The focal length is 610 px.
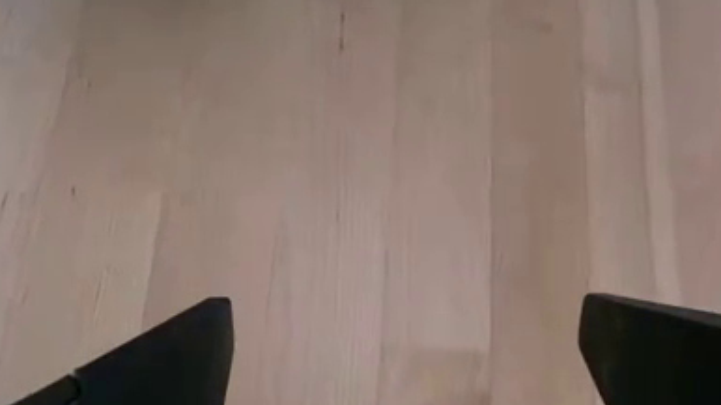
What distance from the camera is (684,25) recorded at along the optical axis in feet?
1.08

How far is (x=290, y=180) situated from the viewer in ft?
0.84

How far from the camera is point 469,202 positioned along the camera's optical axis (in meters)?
0.27

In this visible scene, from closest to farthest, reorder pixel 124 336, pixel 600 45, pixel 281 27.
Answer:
pixel 124 336 < pixel 281 27 < pixel 600 45

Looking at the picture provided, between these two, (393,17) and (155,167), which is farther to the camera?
(393,17)

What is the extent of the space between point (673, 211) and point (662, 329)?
0.23m

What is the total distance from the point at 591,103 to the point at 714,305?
0.364 feet

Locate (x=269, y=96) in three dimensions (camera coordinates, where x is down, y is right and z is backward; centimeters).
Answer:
(-4.6, -4.0, -26.8)

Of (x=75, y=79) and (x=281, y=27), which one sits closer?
(x=75, y=79)

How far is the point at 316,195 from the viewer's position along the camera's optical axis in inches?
10.15

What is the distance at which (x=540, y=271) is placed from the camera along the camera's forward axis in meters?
0.27

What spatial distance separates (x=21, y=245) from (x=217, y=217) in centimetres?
7.4

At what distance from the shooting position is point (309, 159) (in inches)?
10.31

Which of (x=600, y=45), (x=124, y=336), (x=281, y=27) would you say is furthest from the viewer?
(x=600, y=45)

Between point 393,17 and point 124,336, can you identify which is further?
point 393,17

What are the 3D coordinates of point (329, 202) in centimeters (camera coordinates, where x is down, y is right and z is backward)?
(0.0, -1.3, -25.8)

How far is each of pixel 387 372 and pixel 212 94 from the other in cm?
13.8

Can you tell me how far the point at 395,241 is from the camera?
0.26 m

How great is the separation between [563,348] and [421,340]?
6.3 cm

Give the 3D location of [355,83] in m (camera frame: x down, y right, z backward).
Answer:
(-0.054, -0.002, -0.278)

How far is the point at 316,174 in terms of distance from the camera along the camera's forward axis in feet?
0.86

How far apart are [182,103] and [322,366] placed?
12.4 cm

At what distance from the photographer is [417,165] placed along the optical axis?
0.891ft
